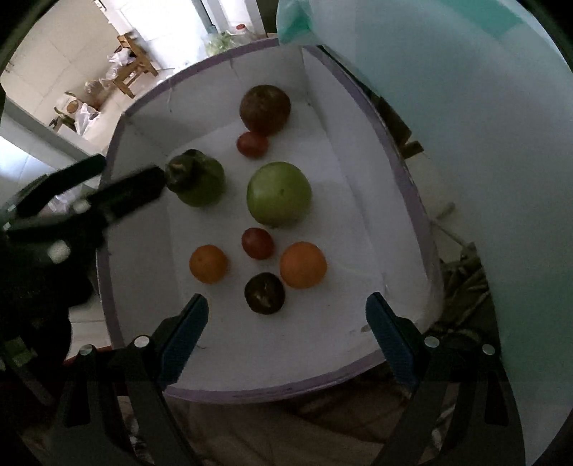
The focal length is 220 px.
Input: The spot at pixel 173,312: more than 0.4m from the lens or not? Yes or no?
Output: no
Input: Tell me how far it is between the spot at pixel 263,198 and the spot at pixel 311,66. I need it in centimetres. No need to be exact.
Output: Close to 17cm.
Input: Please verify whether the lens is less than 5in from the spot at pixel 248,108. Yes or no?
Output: no
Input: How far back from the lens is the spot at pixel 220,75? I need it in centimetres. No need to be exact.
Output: Close to 22cm.
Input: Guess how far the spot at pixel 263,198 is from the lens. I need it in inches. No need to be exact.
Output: Depth: 8in.
